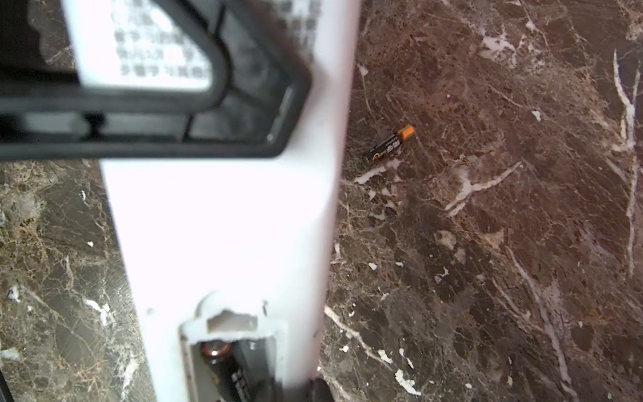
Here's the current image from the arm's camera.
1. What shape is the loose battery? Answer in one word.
Cylindrical
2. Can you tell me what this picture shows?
A white object with an open compartment holding a battery is seen over a dark brown marbled surface, where another battery lies loose, with a black gripper part at the upper left.
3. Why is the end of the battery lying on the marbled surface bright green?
The end of that battery is orange, not green.
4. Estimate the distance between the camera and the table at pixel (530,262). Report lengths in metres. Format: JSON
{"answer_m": 0.260}
